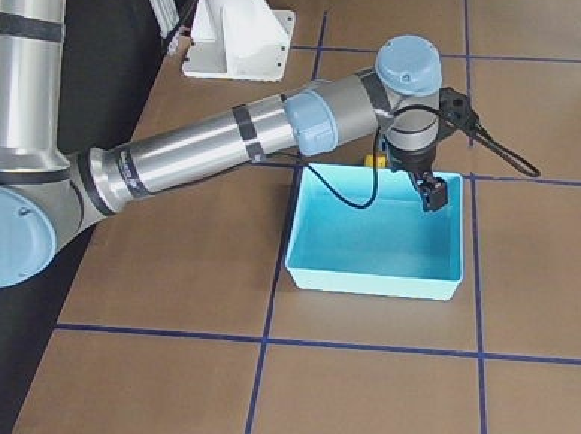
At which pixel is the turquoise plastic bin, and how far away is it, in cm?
(392, 246), 112.9 cm
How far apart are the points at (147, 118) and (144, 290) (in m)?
0.459
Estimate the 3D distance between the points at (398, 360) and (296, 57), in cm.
83.8
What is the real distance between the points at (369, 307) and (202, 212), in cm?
42.1
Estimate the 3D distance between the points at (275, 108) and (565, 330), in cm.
68.4
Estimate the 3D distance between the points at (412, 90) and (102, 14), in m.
0.987
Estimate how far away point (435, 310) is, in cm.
105.7
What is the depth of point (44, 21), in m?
0.565
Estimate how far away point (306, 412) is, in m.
0.952
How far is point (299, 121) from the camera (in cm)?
63.5
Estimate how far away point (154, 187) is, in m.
0.746
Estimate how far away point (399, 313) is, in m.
1.054
